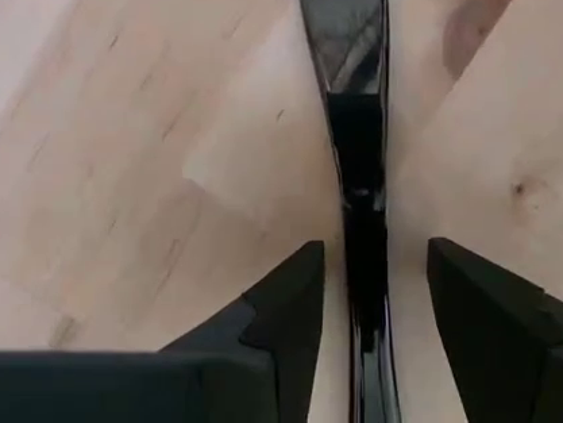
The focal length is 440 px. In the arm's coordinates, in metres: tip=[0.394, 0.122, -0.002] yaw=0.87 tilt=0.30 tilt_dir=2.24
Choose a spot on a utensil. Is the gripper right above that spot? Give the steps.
Utensil: pixel (354, 152)
Going straight down, the gripper lands at: (377, 260)
Offset right in the picture ≈ -0.006 m
Offset up in the picture ≈ 0.027 m
Picture right, in the arm's axes = (cos(yaw), sin(yaw)) = (cos(0.87), sin(0.87)) = (0.645, 0.764)
Picture up, in the arm's axes = (-sin(yaw), cos(yaw)) = (-0.764, 0.645)
Move = offset right × picture right + offset up × picture up = -0.006 × (0.645, 0.764) + 0.027 × (-0.764, 0.645) = (-0.024, 0.013) m
Goal = tip + move = (0.394, 0.122) + (-0.024, 0.013) = (0.370, 0.135) m
Length of the move = √((-0.024)² + 0.013²) = 0.027 m
Lined up (within 0.02 m)? 0.027 ≥ 0.02, so no
